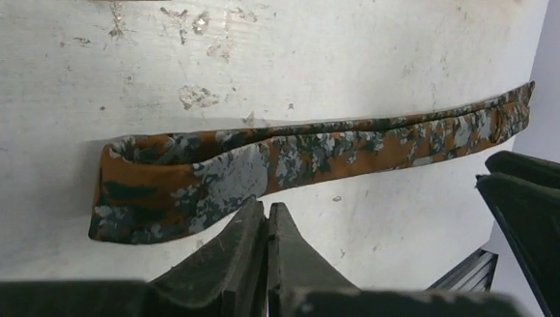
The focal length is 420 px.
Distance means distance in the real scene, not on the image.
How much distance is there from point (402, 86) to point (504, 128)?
0.268 metres

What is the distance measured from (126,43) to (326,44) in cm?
12.8

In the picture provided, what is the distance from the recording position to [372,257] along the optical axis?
1.224ft

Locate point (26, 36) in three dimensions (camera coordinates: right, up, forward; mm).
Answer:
(-82, 39, 134)

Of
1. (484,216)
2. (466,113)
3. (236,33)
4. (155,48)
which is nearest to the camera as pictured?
(155,48)

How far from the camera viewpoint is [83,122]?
0.508 ft

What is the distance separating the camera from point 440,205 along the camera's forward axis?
47.6cm

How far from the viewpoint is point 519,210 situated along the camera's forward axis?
216 millimetres

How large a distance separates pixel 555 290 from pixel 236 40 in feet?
0.675

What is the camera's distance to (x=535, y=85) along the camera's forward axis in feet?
2.248

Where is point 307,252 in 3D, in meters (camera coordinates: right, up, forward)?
(0.006, -0.021, 0.095)

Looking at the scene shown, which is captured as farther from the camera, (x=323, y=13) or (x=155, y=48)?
(x=323, y=13)

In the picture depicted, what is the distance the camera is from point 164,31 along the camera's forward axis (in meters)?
0.171

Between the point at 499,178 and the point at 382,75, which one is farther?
the point at 382,75

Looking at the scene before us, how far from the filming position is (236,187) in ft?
0.610

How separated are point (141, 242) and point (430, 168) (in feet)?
1.110

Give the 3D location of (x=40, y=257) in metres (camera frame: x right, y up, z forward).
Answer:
(-0.089, -0.037, 0.155)

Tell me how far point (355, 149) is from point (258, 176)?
0.103 m

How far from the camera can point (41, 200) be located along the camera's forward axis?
0.150 meters

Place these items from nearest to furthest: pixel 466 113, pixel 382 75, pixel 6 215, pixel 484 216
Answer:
1. pixel 6 215
2. pixel 382 75
3. pixel 466 113
4. pixel 484 216

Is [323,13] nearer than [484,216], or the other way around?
[323,13]

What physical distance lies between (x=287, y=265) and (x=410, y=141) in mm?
278

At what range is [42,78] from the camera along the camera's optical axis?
14.1cm
